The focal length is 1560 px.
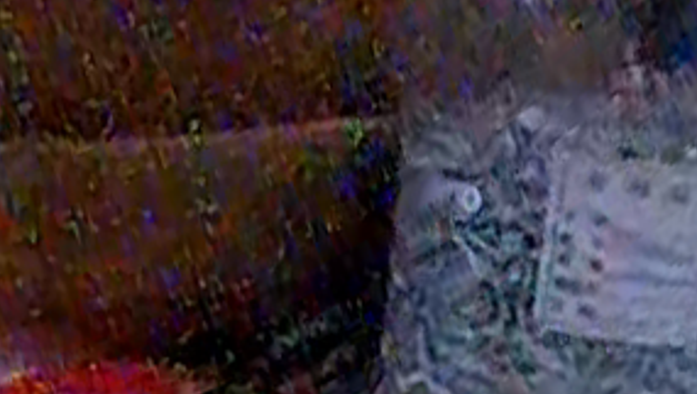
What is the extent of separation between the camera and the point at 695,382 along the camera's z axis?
42.8 centimetres

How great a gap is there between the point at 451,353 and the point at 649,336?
0.057m

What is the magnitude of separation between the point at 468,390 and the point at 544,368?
0.081 feet

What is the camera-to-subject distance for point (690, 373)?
0.428 metres

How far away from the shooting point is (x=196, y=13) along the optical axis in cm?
44.9

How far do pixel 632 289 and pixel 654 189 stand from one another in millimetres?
30

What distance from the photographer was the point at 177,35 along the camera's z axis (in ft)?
1.490

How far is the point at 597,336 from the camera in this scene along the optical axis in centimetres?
42.6

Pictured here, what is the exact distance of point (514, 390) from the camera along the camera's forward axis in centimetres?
43.7

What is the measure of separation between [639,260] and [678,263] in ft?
0.034

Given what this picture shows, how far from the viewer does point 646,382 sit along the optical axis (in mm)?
429

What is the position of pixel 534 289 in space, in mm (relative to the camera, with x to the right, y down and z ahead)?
(50, 25, 424)

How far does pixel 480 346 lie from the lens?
439 mm

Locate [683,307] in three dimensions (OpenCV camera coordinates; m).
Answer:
(0.090, 0.030, 0.421)

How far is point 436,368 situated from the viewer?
448 millimetres

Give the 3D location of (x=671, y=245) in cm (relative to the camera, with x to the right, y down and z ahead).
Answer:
(8.5, 1.3, 41.3)
